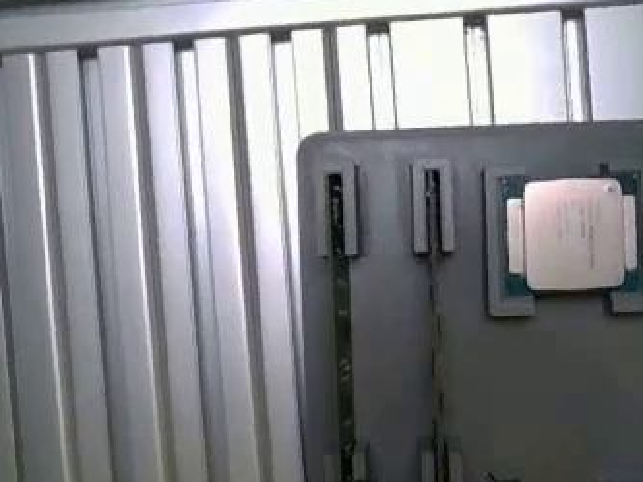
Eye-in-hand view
Say the depth of the ribbed aluminium table at column 43, row 386. Measure in meters.
=> 0.319
Depth reading at the matte gray tray at column 564, row 424 (meters)?
=> 0.297
Depth of the ram at column 432, row 366 from the viewer (meters)?
=> 0.300
Pixel column 330, row 312 and the ribbed aluminium table at column 43, row 386: distance (meters)?
=> 0.123
Between the matte gray tray at column 564, row 424 and the ram at column 432, row 366, how far is it (meters)?
=> 0.058
how far is pixel column 53, row 343 from pixel column 361, row 428 in real life
Measure in meters.
=> 0.132
What is the distance between the camera and pixel column 341, row 142 (meters)?
=> 0.307
Say the depth of pixel column 262, row 43. Measure in meters.
=> 0.318
